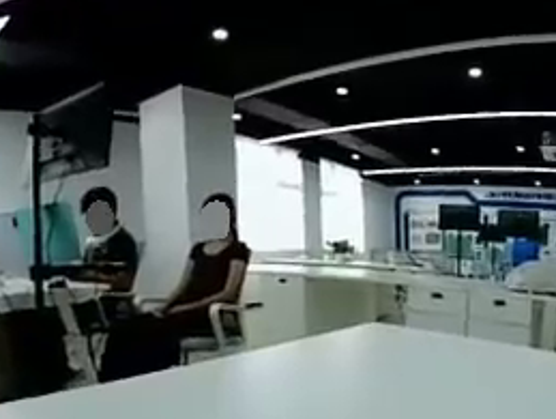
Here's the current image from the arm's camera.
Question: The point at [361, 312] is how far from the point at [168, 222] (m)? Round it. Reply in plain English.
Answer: Best guess: 2.1 meters.

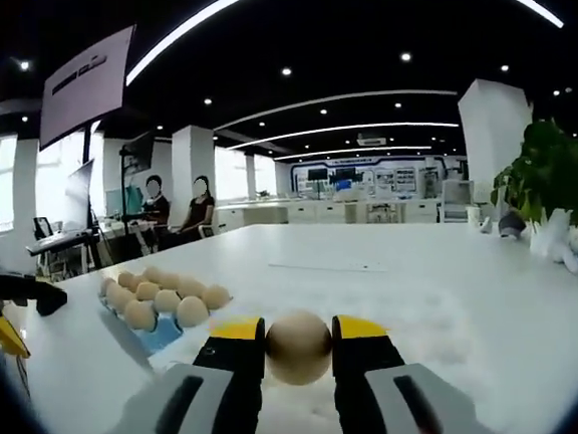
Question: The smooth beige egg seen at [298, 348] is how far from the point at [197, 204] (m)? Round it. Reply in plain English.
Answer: Best guess: 2.7 meters.

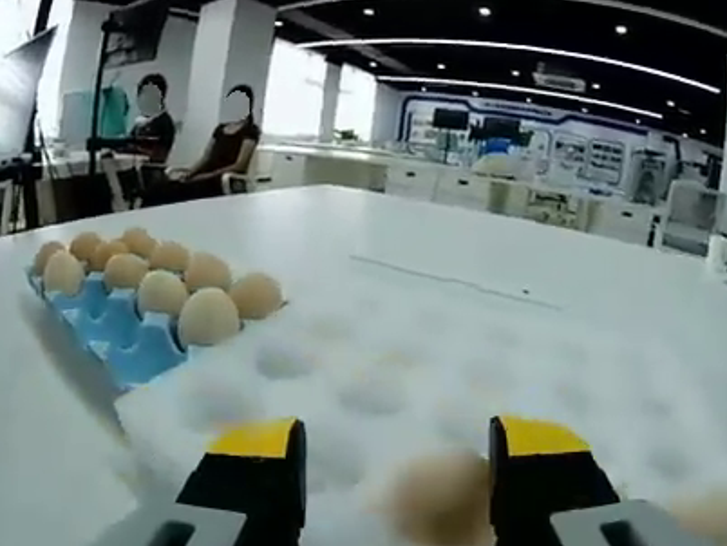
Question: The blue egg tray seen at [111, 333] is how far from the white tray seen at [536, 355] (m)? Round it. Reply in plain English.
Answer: Best guess: 0.3 meters.

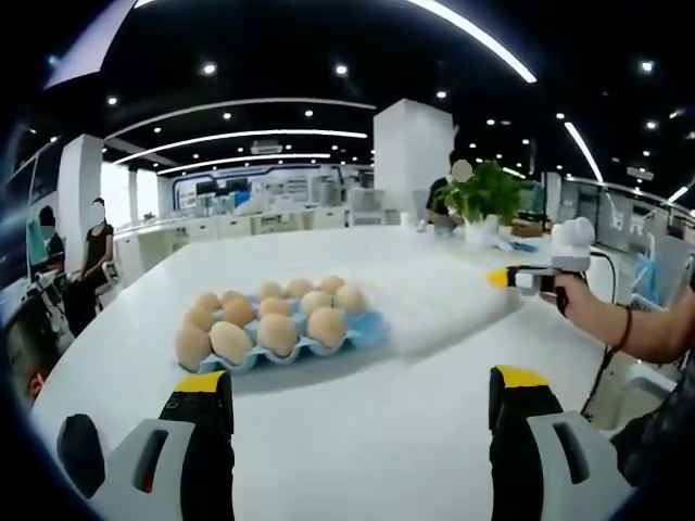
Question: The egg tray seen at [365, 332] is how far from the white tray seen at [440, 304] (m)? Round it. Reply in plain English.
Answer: Best guess: 0.2 meters.

